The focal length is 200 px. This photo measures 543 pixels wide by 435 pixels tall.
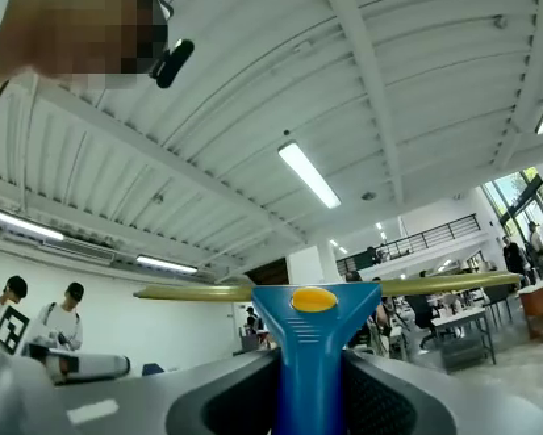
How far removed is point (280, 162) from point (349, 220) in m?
1.908

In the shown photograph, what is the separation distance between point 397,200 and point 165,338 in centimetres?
566.0

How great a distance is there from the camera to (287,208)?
3156 mm

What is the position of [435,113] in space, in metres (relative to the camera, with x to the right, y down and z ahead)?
(1.699, -1.246, 1.658)

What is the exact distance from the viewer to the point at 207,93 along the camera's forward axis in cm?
157.5

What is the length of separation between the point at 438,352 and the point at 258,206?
355.3cm

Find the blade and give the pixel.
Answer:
(421, 285)

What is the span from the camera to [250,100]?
166.6 centimetres

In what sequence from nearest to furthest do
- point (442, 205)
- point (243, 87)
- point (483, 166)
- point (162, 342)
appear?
point (243, 87)
point (483, 166)
point (162, 342)
point (442, 205)

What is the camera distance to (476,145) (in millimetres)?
1879

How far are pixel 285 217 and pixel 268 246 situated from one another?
1.103m

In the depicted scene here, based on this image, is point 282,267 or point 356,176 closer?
point 356,176

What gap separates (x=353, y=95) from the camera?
1620mm

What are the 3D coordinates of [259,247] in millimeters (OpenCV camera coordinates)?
(-269, 656, 4385)

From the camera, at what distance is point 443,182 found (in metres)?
2.630

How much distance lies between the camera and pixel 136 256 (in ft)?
12.096

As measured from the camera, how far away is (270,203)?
2.996 meters
